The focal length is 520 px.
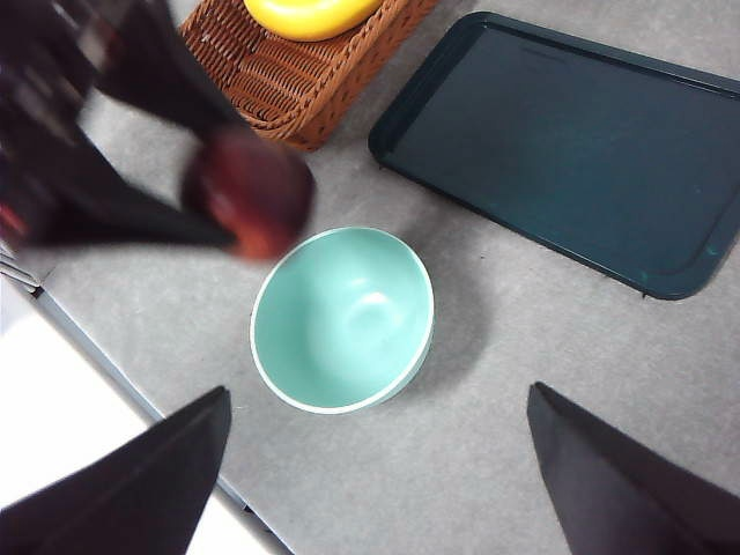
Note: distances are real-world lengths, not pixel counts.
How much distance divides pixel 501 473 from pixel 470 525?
0.03 metres

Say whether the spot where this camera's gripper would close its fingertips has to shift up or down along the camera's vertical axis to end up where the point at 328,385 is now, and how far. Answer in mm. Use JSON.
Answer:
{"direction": "down", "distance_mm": 43}

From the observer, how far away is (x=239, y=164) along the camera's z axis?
7.81 inches

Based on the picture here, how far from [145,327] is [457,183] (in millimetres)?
280

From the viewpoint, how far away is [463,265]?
1.209ft

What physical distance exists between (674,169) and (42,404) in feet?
1.69

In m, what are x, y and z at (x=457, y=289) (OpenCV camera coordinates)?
(0.054, 0.010, 0.363)

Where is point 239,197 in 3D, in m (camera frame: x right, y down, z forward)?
(-0.053, -0.030, 0.198)

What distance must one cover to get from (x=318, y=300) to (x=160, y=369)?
146 mm

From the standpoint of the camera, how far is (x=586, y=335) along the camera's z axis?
0.32 metres

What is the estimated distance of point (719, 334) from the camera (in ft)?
0.99

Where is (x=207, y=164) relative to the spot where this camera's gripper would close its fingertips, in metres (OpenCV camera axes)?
(-0.066, -0.072, 0.075)

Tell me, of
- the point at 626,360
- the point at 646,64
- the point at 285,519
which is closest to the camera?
the point at 626,360

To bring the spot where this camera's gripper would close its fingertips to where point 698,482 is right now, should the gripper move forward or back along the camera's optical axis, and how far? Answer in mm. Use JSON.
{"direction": "back", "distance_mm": 45}

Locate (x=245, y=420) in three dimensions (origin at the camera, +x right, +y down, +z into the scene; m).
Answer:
(-0.095, 0.103, 0.373)

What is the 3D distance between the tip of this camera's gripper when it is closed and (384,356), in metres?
0.23

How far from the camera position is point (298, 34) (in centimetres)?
47.6

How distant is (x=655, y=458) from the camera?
0.09 metres

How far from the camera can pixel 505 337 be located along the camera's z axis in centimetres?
33.9

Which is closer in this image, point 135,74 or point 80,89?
point 80,89

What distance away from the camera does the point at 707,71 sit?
0.37 m

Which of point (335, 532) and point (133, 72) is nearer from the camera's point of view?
point (133, 72)

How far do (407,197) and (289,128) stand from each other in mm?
103

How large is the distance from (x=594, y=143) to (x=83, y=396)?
44.0 centimetres

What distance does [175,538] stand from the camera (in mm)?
96

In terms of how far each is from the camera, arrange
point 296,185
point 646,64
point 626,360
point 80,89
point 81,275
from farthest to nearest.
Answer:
point 81,275, point 646,64, point 626,360, point 296,185, point 80,89

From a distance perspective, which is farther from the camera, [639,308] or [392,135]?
[392,135]
